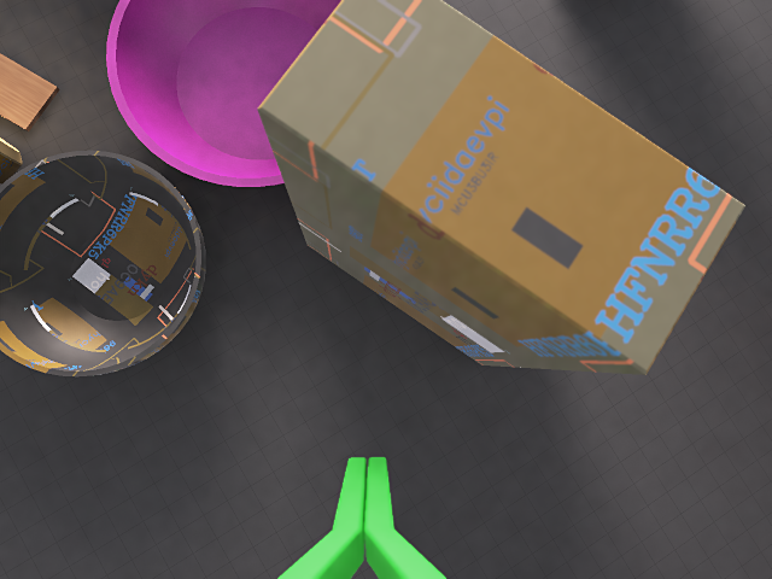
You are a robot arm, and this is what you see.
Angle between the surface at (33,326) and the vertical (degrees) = 36
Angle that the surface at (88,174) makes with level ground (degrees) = 68
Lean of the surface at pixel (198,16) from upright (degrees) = 43
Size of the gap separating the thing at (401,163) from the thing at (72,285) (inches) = 2
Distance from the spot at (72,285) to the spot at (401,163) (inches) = 9
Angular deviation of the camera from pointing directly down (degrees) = 8
